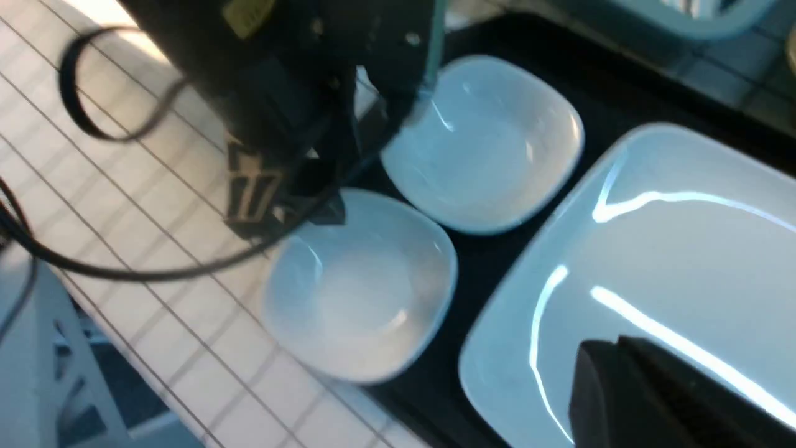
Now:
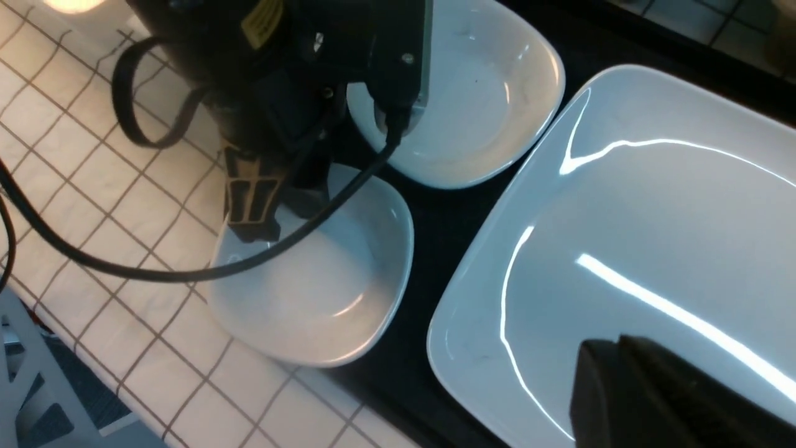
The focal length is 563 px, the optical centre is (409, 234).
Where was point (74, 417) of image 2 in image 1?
[108, 419]
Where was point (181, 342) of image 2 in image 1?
[227, 353]
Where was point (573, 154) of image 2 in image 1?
[606, 201]
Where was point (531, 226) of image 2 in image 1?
[562, 265]
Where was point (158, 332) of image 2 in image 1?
[206, 343]
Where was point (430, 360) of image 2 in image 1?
[461, 385]
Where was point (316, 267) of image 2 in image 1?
[358, 290]
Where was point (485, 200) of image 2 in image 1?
[519, 238]
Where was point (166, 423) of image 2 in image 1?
[207, 426]
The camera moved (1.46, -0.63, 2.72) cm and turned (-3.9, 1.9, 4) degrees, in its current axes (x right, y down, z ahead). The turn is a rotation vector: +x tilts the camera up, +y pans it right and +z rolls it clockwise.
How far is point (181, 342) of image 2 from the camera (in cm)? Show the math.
In image 1: (227, 353)
Lens distortion: small
With the camera's turn undone = (227, 353) rotated by (3.9, -1.9, -4) degrees = (216, 328)
Parallax in x = 216 - 181 = 35 px
Pixels from centre = 216 - 409 = -193 px
Depth = (focal length * move right - pixels from centre * move ahead) / parallax = (563 * 1.46 - (-193) * 2.72) / 35 = (821.98 - (-524.96)) / 35 = 1346.94 / 35 = 38.5 cm
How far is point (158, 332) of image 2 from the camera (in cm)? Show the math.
In image 1: (206, 343)
Lens distortion: small
With the camera's turn undone = (206, 343) rotated by (3.9, -1.9, -4) degrees = (194, 319)
Parallax in x = 194 - 158 = 36 px
Pixels from centre = 194 - 409 = -215 px
Depth = (focal length * move right - pixels from centre * move ahead) / parallax = (563 * 1.46 - (-215) * 2.72) / 36 = (821.98 - (-584.8)) / 36 = 1406.78 / 36 = 39.1 cm
